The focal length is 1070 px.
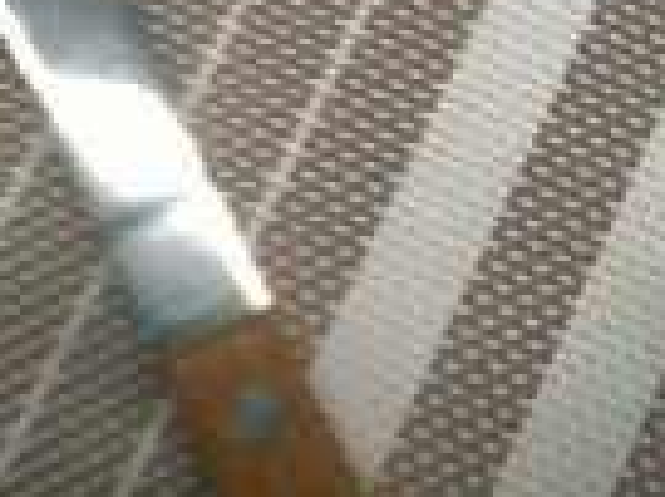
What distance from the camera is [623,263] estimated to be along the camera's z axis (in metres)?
0.118

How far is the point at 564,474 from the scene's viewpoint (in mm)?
115

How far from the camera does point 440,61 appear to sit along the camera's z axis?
12.0 centimetres

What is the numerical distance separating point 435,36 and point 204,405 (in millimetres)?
48

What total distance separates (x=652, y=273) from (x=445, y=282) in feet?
0.072

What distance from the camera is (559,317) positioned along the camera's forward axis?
11.7 cm

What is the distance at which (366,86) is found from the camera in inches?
4.68

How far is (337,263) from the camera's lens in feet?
0.381

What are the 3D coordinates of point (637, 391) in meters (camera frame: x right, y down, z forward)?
(0.032, 0.015, 0.116)

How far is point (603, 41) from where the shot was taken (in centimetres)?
12.1

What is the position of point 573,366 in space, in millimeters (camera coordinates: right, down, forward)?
(25, 12, 116)

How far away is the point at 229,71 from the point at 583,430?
0.054 meters

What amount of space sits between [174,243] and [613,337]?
0.048m

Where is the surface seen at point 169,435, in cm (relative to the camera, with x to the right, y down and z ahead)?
(-1.7, 2.0, 11.3)

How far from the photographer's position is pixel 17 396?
112mm

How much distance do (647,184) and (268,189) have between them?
41 millimetres

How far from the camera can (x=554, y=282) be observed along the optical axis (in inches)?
4.62
